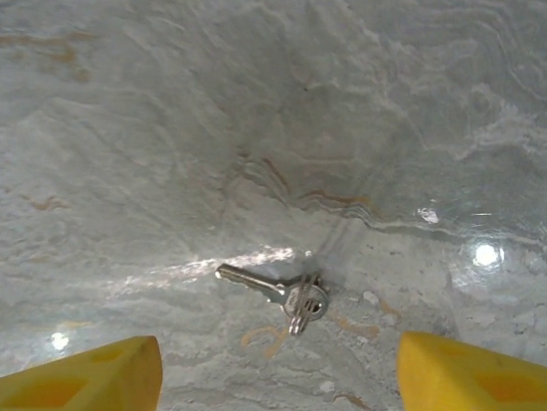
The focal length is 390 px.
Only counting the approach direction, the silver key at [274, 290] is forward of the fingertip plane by 39 mm.
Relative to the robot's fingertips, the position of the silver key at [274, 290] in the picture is higher.
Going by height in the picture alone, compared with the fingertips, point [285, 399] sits lower.
